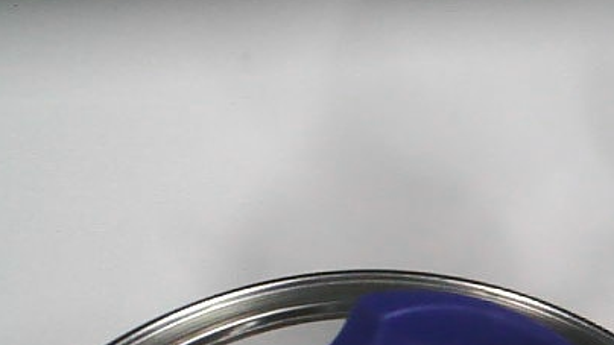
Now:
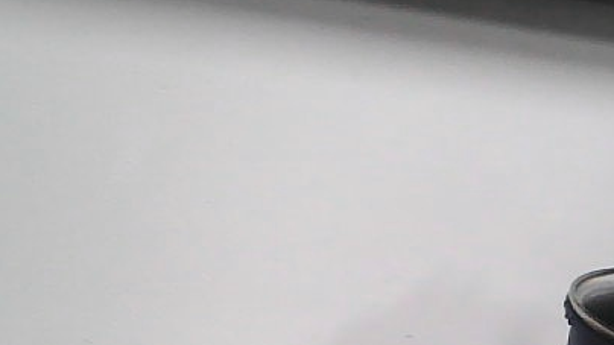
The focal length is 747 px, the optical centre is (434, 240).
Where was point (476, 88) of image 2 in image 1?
[439, 43]
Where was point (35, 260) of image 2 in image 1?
out of view
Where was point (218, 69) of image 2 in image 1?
[7, 98]
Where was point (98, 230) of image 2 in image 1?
out of view
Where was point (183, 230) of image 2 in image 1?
[29, 325]
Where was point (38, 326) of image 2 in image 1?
out of view
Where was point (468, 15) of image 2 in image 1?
out of view
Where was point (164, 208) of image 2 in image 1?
out of view
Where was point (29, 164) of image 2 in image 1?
out of view
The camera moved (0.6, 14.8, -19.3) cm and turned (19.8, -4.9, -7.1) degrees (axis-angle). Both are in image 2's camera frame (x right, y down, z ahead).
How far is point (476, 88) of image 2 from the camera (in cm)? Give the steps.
Same point in image 1: (439, 43)
Lens distortion: small
Without the rotation = (439, 43) rotated by (-19.8, 4.9, 7.1) degrees = (510, 311)
Shift in y = 311 − 88 = 223 px
Pixels from centre = 311 − 240 = 71 px
Depth = (focal length × move down − pixels from centre × move ahead) ÷ shift = (747 × 14.8 − 71 × (-19.3)) ÷ 223 = (11055.6 − (-1370.3)) ÷ 223 = 12425.9 ÷ 223 = 55.7 cm
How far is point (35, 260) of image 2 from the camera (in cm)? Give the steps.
Same point in image 1: out of view, so can't triangulate
Depth by eye ≈ 52.1 cm
